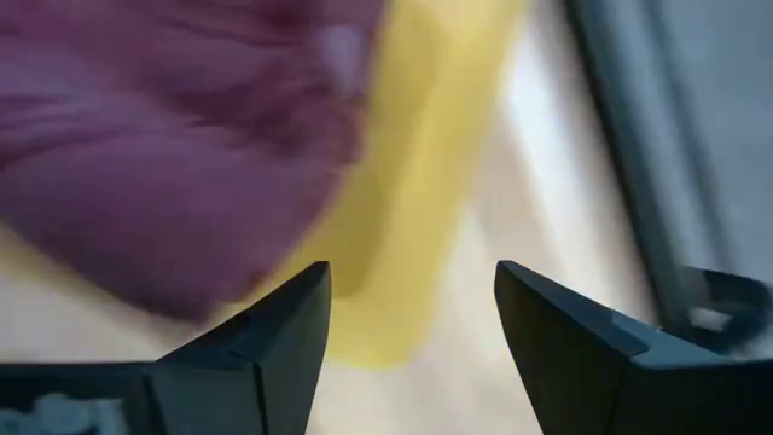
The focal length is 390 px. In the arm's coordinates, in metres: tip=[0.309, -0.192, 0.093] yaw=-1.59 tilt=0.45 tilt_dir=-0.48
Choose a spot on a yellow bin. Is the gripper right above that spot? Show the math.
Yellow bin: at (411, 181)
Spot straight below the gripper: (365, 261)
Error right in the picture ≈ 0.026 m
Error up in the picture ≈ 0.044 m
Picture right, in the arm's axes = (cos(yaw), sin(yaw)) = (cos(-1.59), sin(-1.59)) = (-0.019, -1.000)
Picture up, in the arm's axes = (-sin(yaw), cos(yaw)) = (1.000, -0.019)
Move = error right × picture right + error up × picture up = 0.026 × (-0.019, -1.000) + 0.044 × (1.000, -0.019) = (0.044, -0.027) m
New position = tip + move = (0.309, -0.192) + (0.044, -0.027) = (0.353, -0.219) m
Length of the move = √(0.044² + (-0.027)²) = 0.052 m
Lined up (within 0.02 m)? 0.052 ≥ 0.02, so no
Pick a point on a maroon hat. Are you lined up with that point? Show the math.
Maroon hat: at (157, 144)
Spot straight below the gripper: (365, 261)
Error right in the picture ≈ -0.099 m
Error up in the picture ≈ 0.055 m
Picture right, in the arm's axes = (cos(yaw), sin(yaw)) = (cos(-1.59), sin(-1.59)) = (-0.019, -1.000)
Picture up, in the arm's axes = (-sin(yaw), cos(yaw)) = (1.000, -0.019)
Move = error right × picture right + error up × picture up = -0.099 × (-0.019, -1.000) + 0.055 × (1.000, -0.019) = (0.057, 0.098) m
New position = tip + move = (0.309, -0.192) + (0.057, 0.098) = (0.366, -0.094) m
Length of the move = √(0.057² + 0.098²) = 0.113 m
Lined up (within 0.02 m)? 0.113 ≥ 0.02, so no
